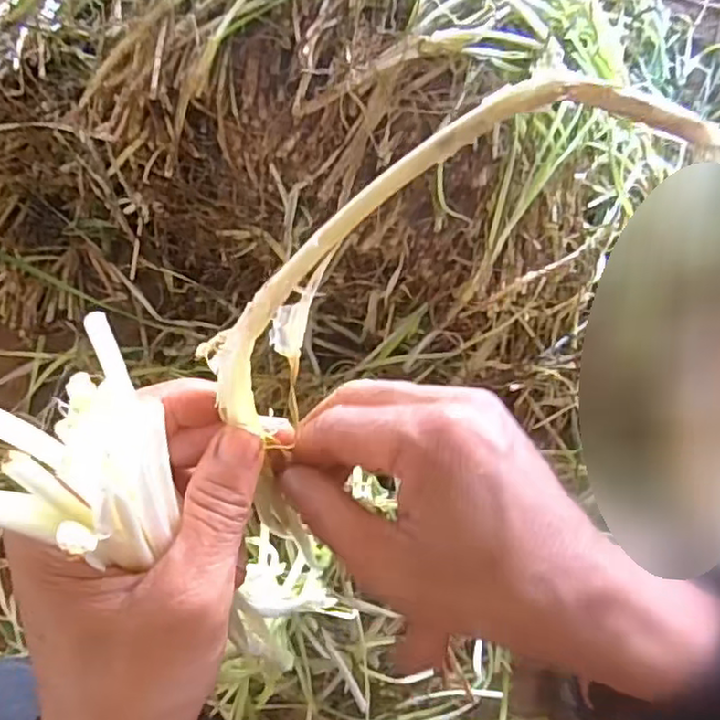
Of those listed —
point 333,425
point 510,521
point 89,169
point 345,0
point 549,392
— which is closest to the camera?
point 510,521

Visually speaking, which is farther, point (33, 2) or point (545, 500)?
point (33, 2)

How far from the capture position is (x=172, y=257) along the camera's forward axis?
2.440 feet

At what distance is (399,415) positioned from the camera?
0.682 ft

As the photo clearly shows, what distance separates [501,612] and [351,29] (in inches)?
19.28

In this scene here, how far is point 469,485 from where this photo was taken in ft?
0.64

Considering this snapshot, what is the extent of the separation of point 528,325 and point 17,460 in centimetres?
57.2

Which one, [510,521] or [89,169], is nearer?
[510,521]

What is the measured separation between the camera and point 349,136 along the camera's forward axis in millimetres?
539

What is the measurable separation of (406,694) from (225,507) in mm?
523

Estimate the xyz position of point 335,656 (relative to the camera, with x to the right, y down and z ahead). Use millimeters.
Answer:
(-22, 265, 580)

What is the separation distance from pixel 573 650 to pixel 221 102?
0.50m

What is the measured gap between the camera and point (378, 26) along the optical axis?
1.789 feet

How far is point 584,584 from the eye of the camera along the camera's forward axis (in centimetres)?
19.7

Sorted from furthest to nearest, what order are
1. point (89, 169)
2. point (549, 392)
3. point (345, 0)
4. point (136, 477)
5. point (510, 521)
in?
point (549, 392) > point (89, 169) > point (345, 0) > point (510, 521) > point (136, 477)

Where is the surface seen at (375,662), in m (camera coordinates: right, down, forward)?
(0.015, 0.283, 0.606)

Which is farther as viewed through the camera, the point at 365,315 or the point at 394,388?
the point at 365,315

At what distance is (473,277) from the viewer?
2.011 feet

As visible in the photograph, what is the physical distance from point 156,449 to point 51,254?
25.60 inches

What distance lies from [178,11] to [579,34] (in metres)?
0.36

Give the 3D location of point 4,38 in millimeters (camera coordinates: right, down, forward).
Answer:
(-352, -317, 651)

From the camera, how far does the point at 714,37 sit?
102.2cm

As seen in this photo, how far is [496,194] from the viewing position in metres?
0.58
